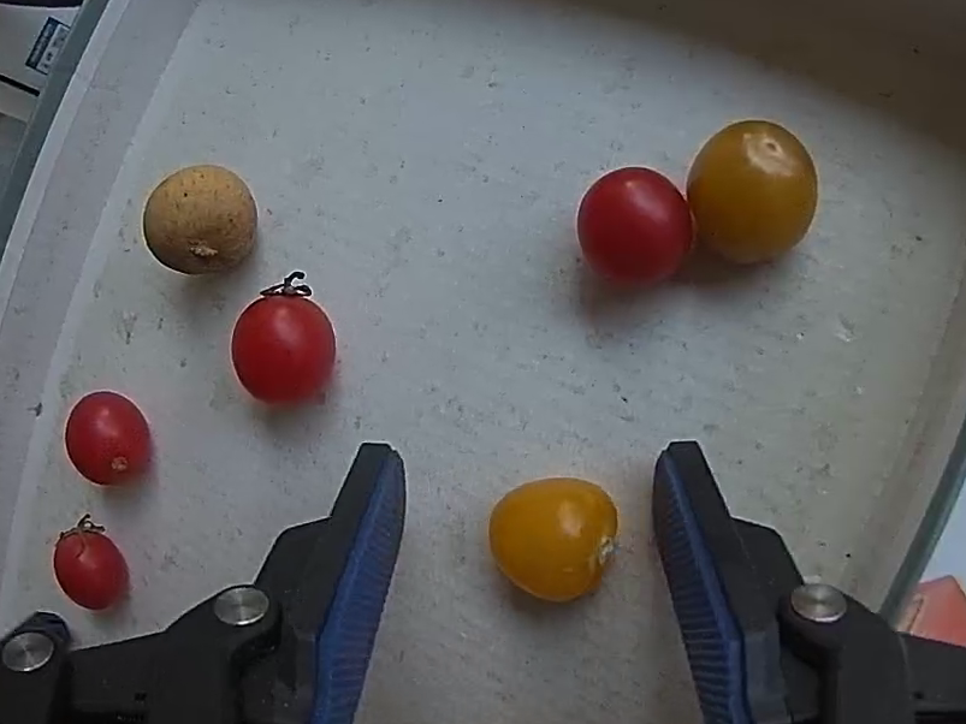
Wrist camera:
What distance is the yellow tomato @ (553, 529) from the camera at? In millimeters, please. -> 115 millimeters.
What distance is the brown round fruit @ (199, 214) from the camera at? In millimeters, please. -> 143 millimeters.
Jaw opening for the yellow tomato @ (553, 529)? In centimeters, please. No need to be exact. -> 2 centimeters.
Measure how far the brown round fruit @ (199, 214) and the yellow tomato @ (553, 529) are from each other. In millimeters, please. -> 95 millimeters.
